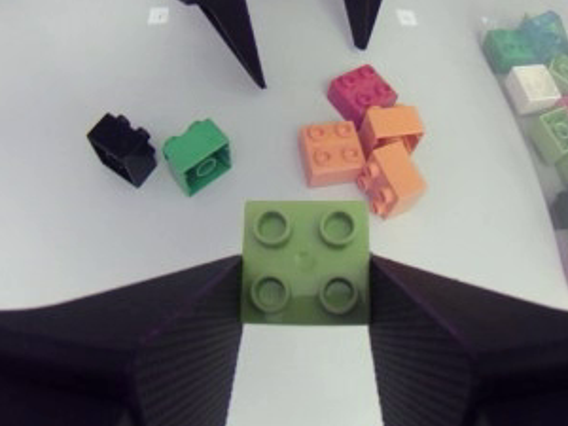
- Which half of the photo, left or right, would you crop off to get rid of the red-orange plastic brick at (392, 125)?
- Right
- To move the view from the lime green brick at (303, 288) over to the red-orange plastic brick at (392, 125), should the camera pan right or left?
- Right
